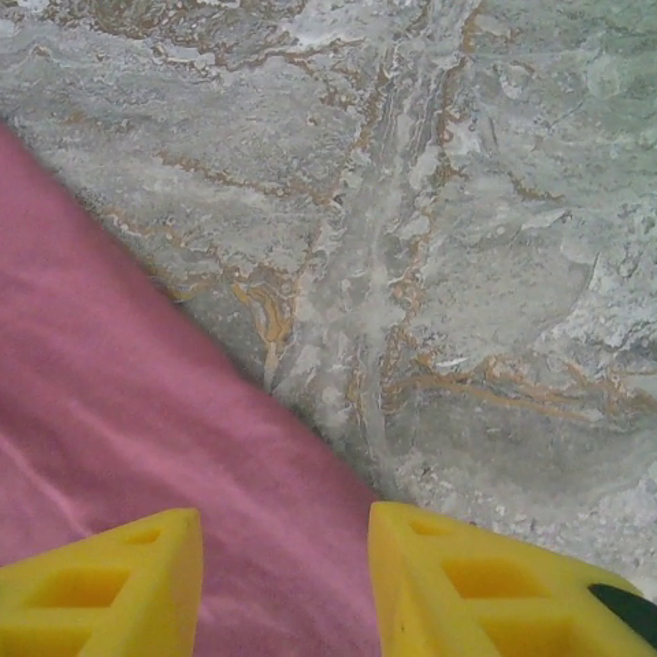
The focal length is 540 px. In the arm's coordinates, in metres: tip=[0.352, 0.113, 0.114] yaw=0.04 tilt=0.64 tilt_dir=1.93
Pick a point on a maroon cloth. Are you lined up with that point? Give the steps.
Maroon cloth: pixel (81, 411)
Spot straight below the gripper: (347, 475)
Error right in the picture ~ -0.104 m
Error up in the picture ~ 0.023 m
Picture right, in the arm's axes = (cos(yaw), sin(yaw)) = (cos(0.04), sin(0.04)) = (0.999, 0.040)
Picture up, in the arm's axes = (-sin(yaw), cos(yaw)) = (-0.040, 0.999)
Move = error right * picture right + error up * picture up = -0.104 * (0.999, 0.040) + 0.023 * (-0.040, 0.999) = (-0.105, 0.019) m
Target = tip + move = (0.352, 0.113) + (-0.105, 0.019) = (0.247, 0.132) m
Distance to move = sqrt((-0.105)**2 + 0.019**2) = 0.107 m
Lined up (within 0.02 m)? 0.107 >= 0.02, so no
